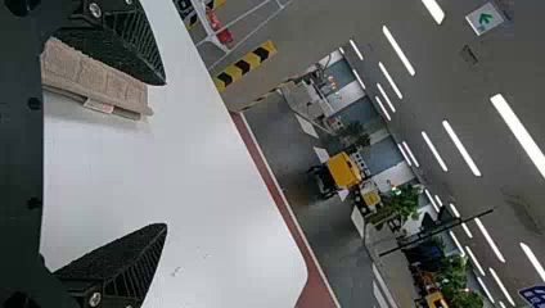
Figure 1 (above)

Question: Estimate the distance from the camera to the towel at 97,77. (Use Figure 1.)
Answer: 1.0 ft

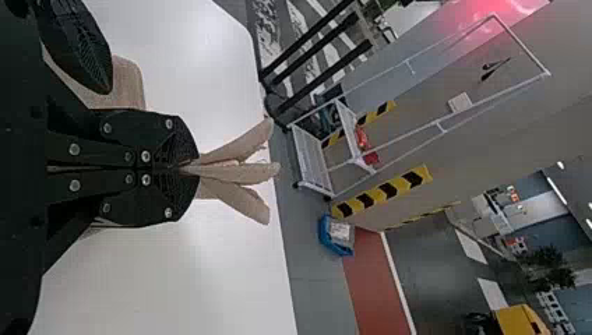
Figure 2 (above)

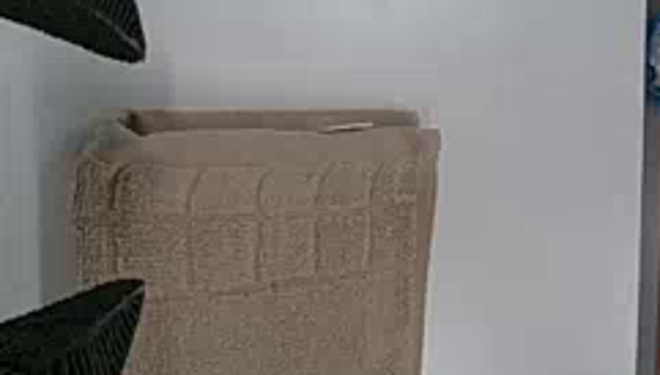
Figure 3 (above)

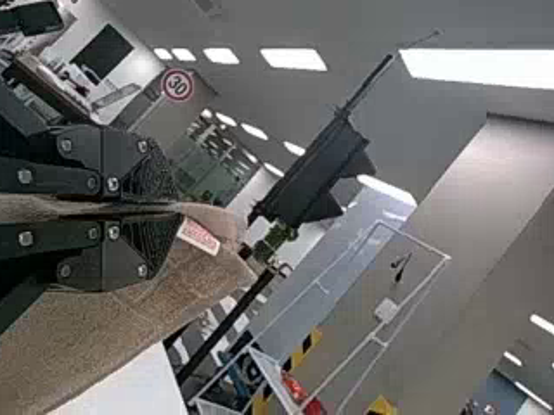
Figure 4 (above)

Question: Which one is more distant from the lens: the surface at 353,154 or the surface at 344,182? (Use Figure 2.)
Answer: the surface at 344,182

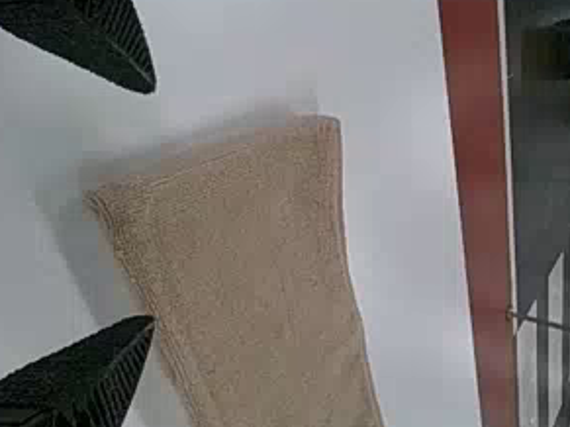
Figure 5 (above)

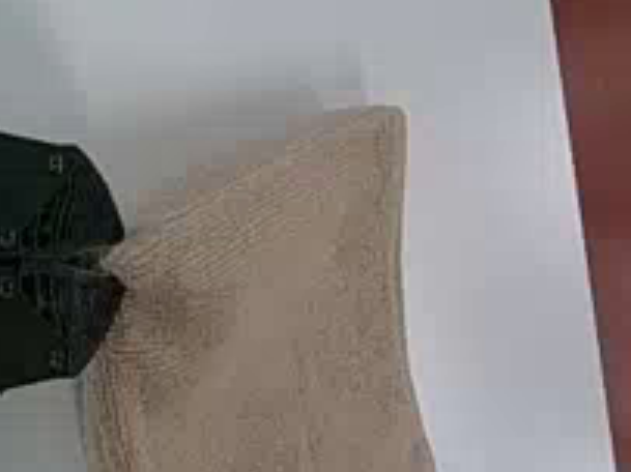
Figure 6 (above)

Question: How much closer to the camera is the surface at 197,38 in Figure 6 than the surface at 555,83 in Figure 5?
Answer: 10.9 ft

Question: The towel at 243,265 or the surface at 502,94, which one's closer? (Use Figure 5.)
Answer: the towel at 243,265

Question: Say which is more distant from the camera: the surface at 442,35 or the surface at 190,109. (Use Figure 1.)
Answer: the surface at 442,35

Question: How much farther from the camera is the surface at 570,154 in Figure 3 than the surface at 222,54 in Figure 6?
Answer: 0.3 ft

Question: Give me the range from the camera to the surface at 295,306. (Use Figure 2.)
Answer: 5.4 ft

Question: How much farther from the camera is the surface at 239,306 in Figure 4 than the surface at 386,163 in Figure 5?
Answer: 6.0 ft

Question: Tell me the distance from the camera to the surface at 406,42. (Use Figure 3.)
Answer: 1.0 ft

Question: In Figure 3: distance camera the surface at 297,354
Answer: 0.9 ft

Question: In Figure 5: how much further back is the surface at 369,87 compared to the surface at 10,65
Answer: 0.6 ft

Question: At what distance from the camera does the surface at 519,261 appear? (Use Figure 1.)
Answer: 19.4 ft

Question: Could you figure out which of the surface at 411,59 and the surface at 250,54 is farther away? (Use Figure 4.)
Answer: the surface at 250,54

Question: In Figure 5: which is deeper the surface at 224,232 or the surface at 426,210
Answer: the surface at 426,210

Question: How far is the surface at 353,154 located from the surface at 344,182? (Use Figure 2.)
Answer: 1.4 ft

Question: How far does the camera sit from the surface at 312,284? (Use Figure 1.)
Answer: 8.8 ft

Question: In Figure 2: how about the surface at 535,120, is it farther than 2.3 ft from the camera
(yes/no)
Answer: yes

